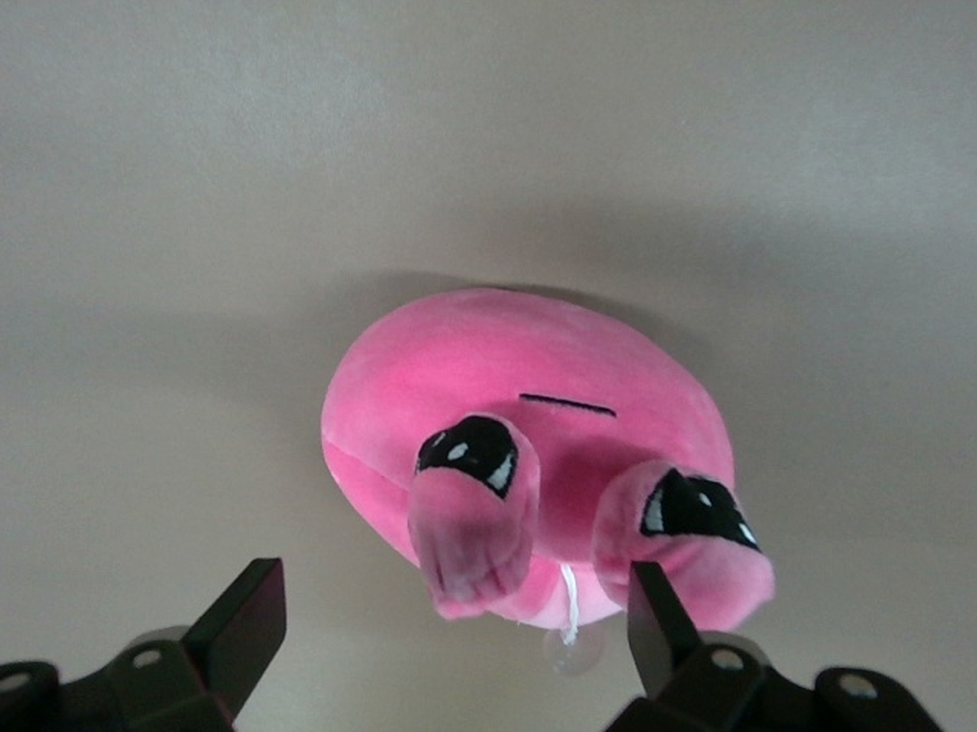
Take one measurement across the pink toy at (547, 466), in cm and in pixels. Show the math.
True size ≈ 13.7 cm
Opposite edges: (546, 627), (549, 299)
Size in pixels = sqrt((549 - 546)^2 + (627 - 299)^2) = 328 px
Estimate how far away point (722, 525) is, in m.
0.173
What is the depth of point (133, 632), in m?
0.401
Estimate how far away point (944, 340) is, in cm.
34.3
